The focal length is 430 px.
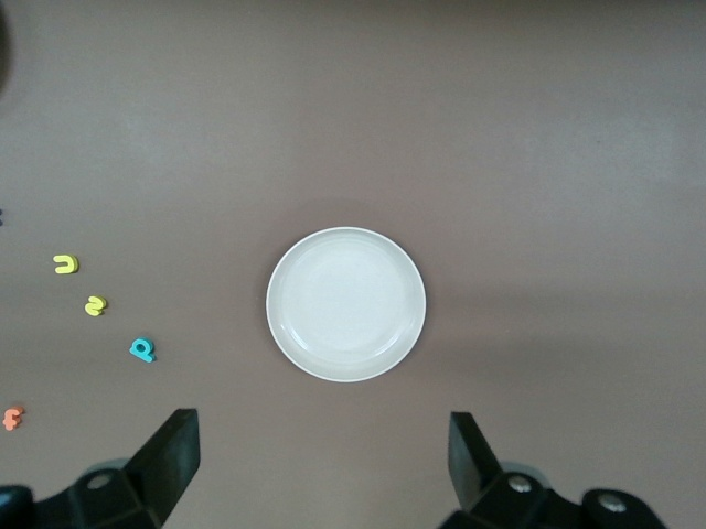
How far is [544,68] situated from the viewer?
1.687 ft

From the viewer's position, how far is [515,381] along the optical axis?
0.574m

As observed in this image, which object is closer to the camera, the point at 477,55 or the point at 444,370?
the point at 477,55

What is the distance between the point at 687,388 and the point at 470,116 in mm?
476

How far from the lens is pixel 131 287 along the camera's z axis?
1.787ft

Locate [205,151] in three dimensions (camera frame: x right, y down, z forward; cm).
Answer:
(-18.4, -14.1, 52.1)

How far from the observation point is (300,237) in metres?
0.540

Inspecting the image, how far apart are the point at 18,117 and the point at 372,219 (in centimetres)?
44.6

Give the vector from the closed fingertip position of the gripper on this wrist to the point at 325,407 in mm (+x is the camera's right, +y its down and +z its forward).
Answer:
(-30, 131, 412)

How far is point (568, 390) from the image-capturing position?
577 millimetres

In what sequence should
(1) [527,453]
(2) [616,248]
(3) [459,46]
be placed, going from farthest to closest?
1. (1) [527,453]
2. (2) [616,248]
3. (3) [459,46]

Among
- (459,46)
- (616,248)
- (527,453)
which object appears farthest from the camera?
(527,453)

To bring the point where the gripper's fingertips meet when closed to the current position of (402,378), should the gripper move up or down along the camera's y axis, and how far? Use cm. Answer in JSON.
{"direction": "down", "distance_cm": 9.1}

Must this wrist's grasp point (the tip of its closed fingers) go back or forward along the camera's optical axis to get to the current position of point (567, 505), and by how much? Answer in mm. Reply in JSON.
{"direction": "back", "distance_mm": 60}

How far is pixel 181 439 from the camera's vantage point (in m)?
0.134

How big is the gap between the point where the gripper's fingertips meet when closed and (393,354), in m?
0.395

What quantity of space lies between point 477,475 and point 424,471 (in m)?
0.533

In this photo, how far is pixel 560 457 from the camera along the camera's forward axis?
592 mm

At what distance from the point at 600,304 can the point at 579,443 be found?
0.652 ft

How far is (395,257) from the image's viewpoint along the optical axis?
20.87 inches

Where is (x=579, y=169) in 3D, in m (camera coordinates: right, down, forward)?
(0.282, -0.122, 0.533)

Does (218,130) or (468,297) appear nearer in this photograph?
(218,130)

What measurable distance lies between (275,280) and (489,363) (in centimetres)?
30.2

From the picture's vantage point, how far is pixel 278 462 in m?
0.587

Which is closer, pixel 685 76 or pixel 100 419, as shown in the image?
pixel 685 76

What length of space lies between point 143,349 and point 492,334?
46.0 cm

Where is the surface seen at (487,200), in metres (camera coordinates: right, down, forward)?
(0.165, -0.084, 0.537)
